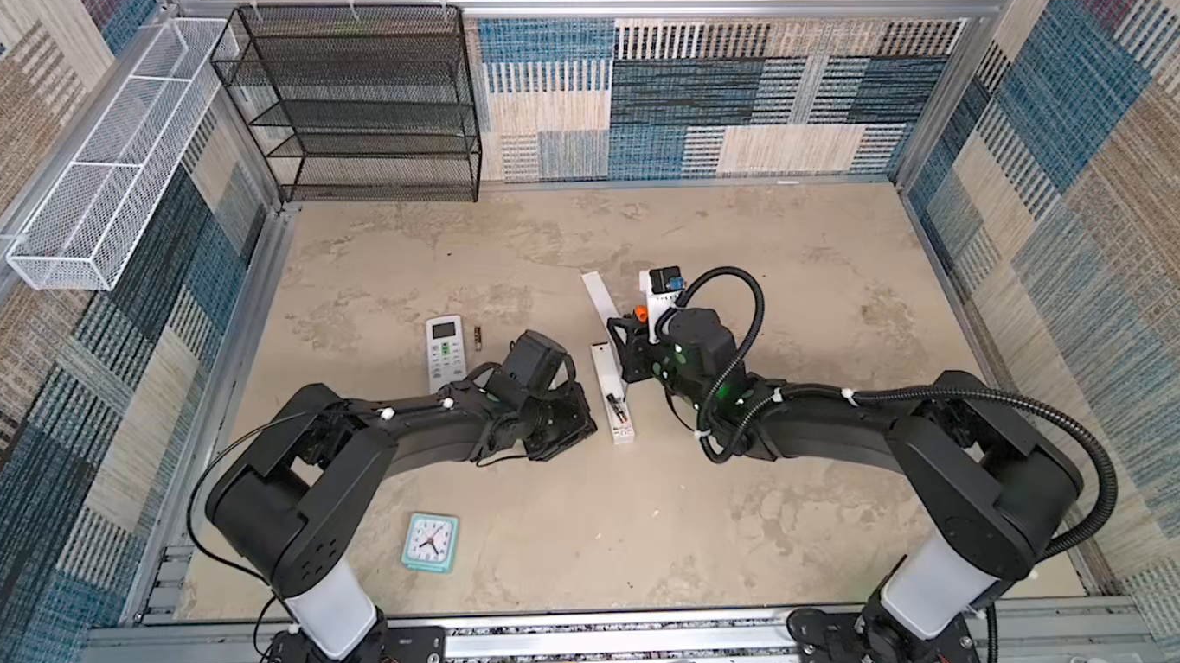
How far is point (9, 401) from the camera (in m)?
0.67
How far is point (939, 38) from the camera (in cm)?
106.8
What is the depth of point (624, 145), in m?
1.23
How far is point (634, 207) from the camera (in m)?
1.21
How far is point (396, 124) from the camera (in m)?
1.17
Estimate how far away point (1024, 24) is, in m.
0.95
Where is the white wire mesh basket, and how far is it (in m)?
(80, 239), 0.709 m
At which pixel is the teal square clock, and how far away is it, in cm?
(430, 538), 81.6 cm
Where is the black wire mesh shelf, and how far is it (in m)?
(344, 103), 1.129 m
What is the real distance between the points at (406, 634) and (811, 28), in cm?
102.9
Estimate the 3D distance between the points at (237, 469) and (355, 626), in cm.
24.5
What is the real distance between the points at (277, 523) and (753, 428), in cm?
44.5
